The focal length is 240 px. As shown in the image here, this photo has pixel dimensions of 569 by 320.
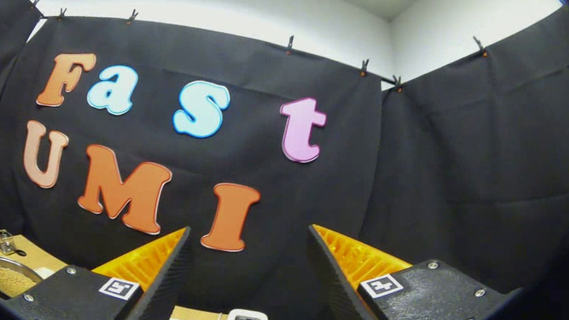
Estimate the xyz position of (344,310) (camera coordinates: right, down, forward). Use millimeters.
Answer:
(25, 62, 69)

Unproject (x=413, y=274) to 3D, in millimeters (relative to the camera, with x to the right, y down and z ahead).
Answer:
(49, 47, 68)

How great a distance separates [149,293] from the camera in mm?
61

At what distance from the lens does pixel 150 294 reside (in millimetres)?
61

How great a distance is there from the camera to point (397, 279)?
67 millimetres

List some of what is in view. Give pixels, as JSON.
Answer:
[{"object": "metal pot", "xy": [9, 276]}, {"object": "glass jar", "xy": [4, 241]}]

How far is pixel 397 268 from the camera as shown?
8.1cm

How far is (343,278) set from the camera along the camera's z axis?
0.083m

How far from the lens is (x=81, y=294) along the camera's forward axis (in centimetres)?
4.1

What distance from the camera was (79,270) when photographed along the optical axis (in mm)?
52

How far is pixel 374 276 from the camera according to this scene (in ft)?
0.269
